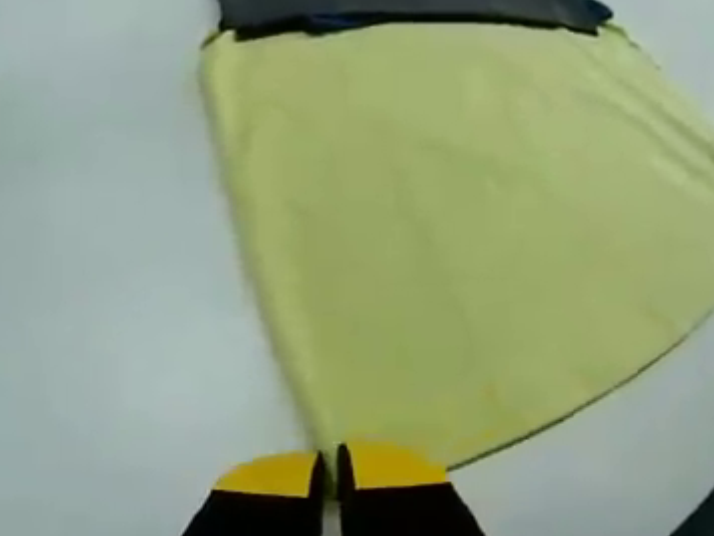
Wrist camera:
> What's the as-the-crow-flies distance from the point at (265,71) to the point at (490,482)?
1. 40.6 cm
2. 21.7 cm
2
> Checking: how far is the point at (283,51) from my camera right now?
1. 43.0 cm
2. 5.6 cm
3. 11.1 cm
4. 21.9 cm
4
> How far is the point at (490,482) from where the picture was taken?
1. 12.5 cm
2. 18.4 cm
1
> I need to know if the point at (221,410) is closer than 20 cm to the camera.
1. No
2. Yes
2
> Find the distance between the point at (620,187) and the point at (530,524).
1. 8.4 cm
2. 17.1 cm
2
